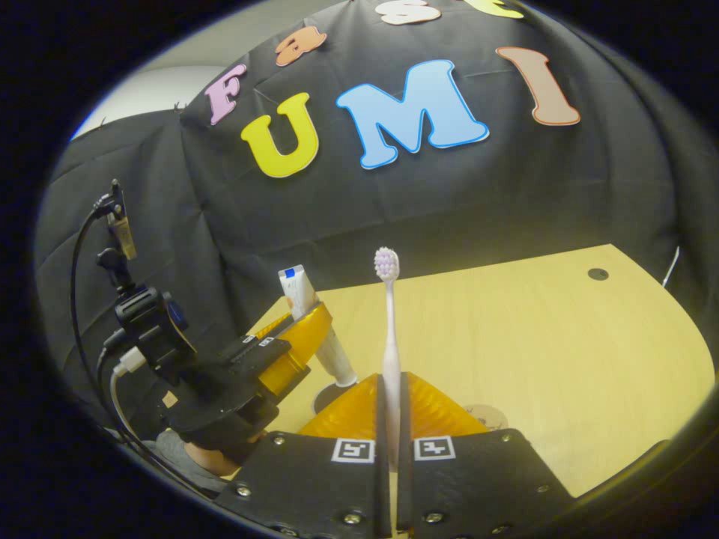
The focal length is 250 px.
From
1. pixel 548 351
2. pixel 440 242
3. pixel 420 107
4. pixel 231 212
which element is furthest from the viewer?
pixel 231 212

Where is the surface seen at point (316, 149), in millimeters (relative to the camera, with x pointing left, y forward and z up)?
(150, 674, 433)

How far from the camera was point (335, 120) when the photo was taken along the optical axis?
1.951 feet

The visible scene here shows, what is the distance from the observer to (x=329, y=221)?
0.792m

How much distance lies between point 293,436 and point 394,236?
686 millimetres

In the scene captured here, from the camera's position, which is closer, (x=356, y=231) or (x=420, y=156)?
(x=420, y=156)

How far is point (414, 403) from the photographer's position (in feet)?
0.324

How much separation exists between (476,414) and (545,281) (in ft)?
1.254

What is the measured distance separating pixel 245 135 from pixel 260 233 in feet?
1.545

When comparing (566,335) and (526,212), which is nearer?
(566,335)

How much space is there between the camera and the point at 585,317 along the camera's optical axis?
0.945 ft

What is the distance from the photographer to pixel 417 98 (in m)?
0.452

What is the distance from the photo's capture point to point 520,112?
1.157 ft

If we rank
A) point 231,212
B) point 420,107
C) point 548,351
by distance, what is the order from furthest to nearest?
point 231,212 → point 420,107 → point 548,351

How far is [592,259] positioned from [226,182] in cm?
132.4

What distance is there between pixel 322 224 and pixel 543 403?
2.646ft

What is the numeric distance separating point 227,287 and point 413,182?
41.22 inches

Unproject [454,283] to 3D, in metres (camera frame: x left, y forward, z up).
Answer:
(-0.250, 0.594, -0.041)

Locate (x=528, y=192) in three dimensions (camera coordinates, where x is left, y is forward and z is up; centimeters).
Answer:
(-41.3, 46.4, 22.6)

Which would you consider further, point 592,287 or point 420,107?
point 420,107

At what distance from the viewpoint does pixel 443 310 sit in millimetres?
513

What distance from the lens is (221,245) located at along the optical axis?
106.8cm

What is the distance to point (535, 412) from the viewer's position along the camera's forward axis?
0.666ft
